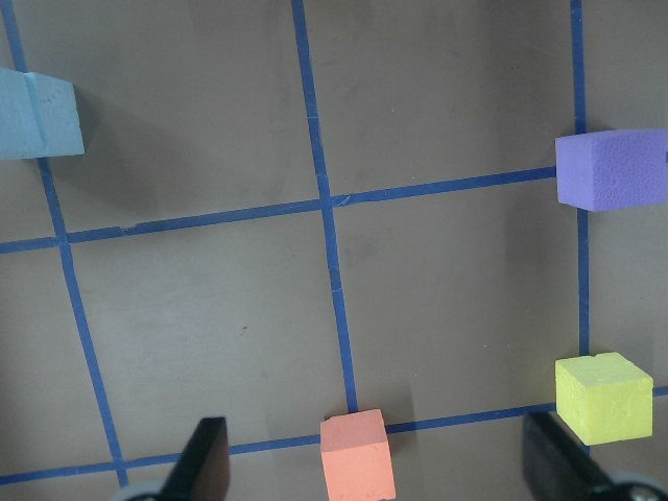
[request] What is the depth value of point [571, 249]? Tell me briefly.
[reply] I'd estimate 0.458 m.
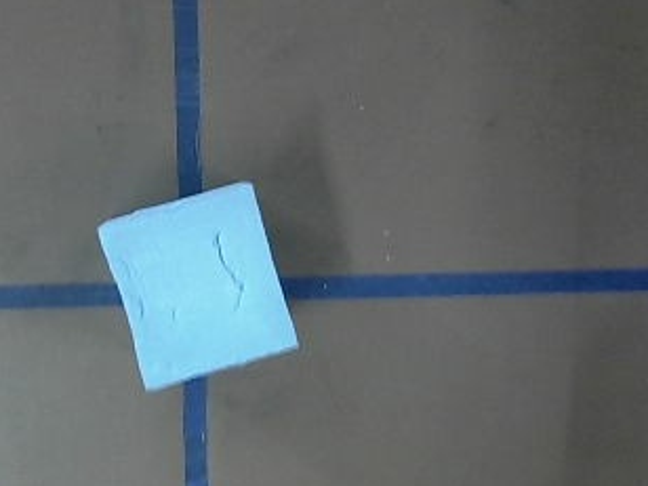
[request] What is the depth value of point [539, 150]? Tell me briefly.
[reply] I'd estimate 0.423 m.
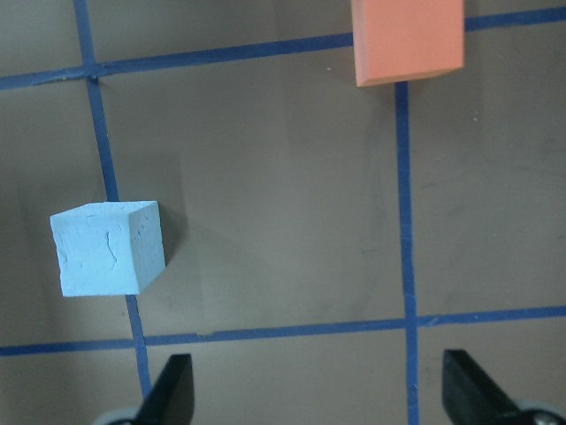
[request] What is the depth value of point [547, 160]? Tell me briefly.
[reply] I'd estimate 0.319 m.
